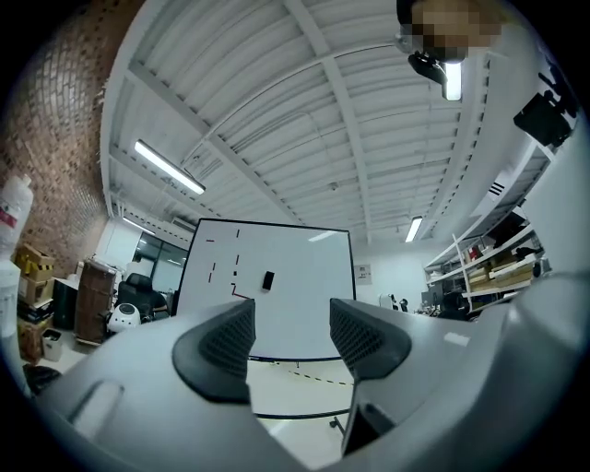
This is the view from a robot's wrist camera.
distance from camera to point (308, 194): 255 centimetres.
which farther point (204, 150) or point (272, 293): Point (204, 150).
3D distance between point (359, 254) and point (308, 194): 261 centimetres.
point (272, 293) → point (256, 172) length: 194 centimetres.
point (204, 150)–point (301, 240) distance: 202 centimetres.
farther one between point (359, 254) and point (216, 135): Point (359, 254).
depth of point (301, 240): 101 centimetres.
